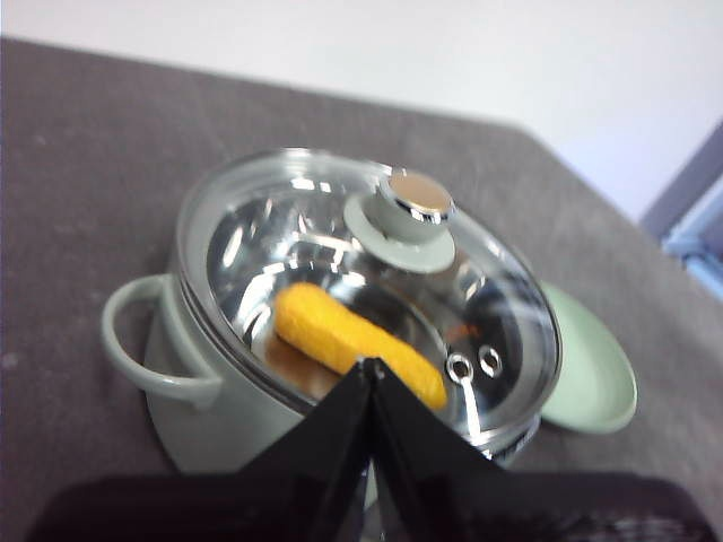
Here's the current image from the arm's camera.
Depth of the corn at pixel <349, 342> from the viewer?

~33.9 cm

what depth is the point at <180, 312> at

~25.1 cm

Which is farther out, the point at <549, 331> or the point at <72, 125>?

the point at <72, 125>

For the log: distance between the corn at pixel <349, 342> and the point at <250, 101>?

~49.0 cm

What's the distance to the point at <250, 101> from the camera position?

~71.0 cm

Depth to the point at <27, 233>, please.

~40.6 cm

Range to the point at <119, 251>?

~42.7 cm

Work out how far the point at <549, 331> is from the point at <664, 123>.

~124.9 cm

